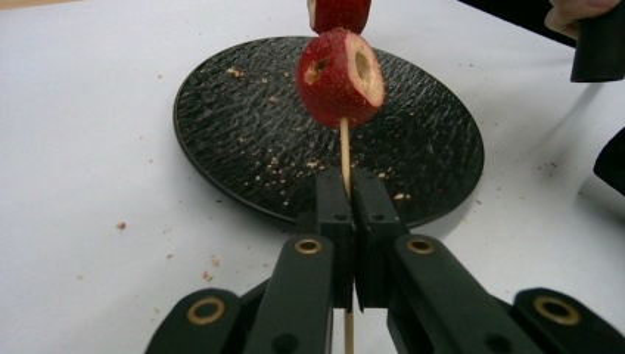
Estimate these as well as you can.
Give an estimate of the distance between the red cored fruit seen at column 339, row 73 and the dark round plate seen at column 257, row 146. 0.118 m
Checking: how far is the dark round plate seen at column 257, row 146 from my camera right now? 0.200 m
I want to know how far the thin wooden skewer seen at column 345, row 174 is from the camera. 0.102 m
Is the red cored fruit seen at column 339, row 73's width under 0.05 m? yes
